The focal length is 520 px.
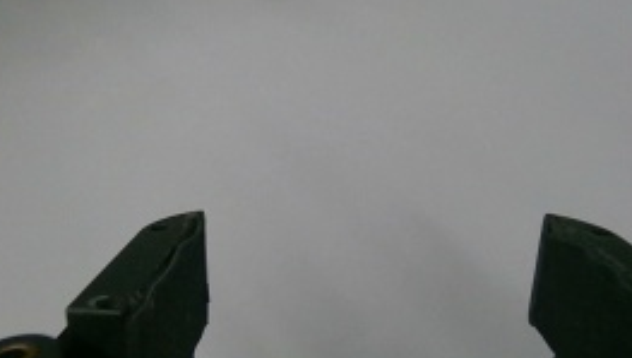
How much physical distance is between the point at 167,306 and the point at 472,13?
0.920 ft

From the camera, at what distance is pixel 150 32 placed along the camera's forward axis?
12.21 inches

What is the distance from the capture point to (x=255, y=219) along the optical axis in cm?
22.7

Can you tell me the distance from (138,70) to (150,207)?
3.72 inches

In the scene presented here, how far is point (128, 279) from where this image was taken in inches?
3.01

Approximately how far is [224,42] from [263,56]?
0.026m

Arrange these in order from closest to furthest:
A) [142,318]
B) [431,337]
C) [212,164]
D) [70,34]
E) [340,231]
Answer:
[142,318]
[431,337]
[340,231]
[212,164]
[70,34]

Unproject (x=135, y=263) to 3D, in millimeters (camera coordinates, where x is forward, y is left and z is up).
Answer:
(82, 28, -13)

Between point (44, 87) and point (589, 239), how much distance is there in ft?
0.923

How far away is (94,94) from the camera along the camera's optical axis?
0.917ft

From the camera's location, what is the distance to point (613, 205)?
0.224 meters

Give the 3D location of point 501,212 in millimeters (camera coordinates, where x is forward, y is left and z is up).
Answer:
(224, -80, -15)

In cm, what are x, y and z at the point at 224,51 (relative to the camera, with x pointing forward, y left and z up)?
(29.7, 5.1, 7.1)

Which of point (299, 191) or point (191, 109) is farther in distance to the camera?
point (191, 109)

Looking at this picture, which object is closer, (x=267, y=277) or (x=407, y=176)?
(x=267, y=277)

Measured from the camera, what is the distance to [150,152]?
0.253 metres

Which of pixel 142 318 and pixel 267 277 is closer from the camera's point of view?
pixel 142 318

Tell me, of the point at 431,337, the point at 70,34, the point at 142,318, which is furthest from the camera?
the point at 70,34

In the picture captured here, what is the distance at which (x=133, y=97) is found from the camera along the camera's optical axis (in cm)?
27.7

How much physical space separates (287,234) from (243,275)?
0.084 feet

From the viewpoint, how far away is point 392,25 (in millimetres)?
305

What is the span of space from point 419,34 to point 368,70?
4.1 centimetres

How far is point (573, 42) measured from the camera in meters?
0.289
